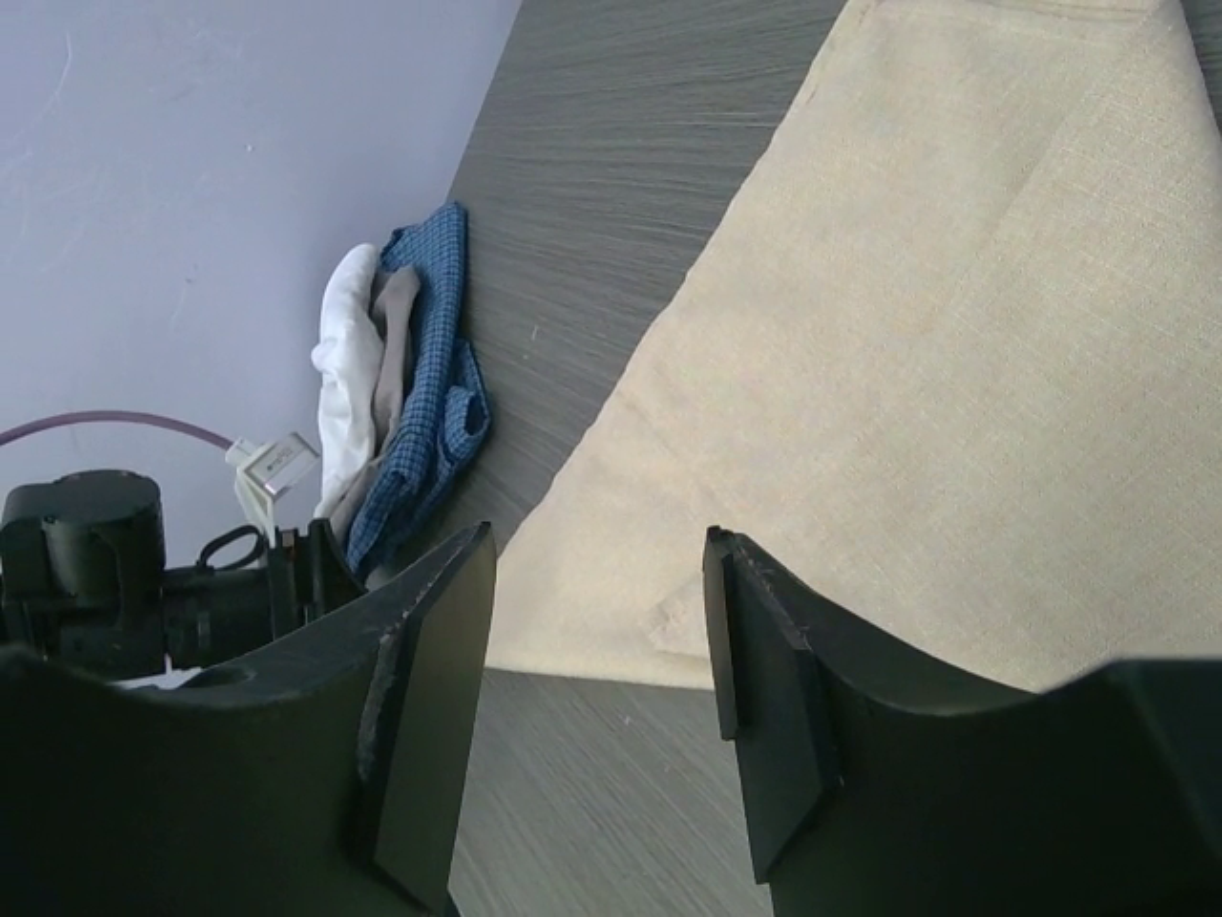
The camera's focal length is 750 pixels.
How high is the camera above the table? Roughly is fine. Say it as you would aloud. two hundred seventy-four millimetres
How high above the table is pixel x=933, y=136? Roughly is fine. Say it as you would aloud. zero millimetres
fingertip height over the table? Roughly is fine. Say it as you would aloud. one hundred seventy-eight millimetres
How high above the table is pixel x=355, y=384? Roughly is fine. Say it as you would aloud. seventy-four millimetres
